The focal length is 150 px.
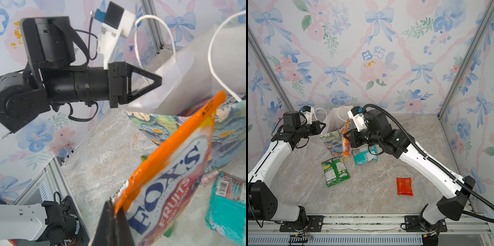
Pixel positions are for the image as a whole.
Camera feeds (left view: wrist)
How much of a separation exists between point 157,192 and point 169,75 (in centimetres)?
25.1

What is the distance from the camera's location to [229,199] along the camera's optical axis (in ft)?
1.102

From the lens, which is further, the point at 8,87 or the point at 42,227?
the point at 42,227

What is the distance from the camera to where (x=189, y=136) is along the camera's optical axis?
3.78 inches

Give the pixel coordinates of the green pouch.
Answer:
(143, 158)

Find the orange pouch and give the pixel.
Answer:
(170,171)

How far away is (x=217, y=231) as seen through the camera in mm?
328

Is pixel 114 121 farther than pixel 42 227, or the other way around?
pixel 114 121

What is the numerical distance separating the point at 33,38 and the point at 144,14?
612 mm

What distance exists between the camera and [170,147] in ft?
0.291

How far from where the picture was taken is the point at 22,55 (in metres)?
0.450

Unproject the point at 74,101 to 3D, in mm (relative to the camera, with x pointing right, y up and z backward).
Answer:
(-87, 36, -261)

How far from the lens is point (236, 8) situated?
1.495 ft

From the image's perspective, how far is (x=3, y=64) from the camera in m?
0.431

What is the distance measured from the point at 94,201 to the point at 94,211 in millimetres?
29

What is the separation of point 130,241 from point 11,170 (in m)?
0.735

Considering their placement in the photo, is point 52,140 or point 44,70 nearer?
point 44,70

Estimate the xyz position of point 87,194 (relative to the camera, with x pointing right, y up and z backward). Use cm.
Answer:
(-13.1, -23.9, -52.9)

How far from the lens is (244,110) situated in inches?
7.67
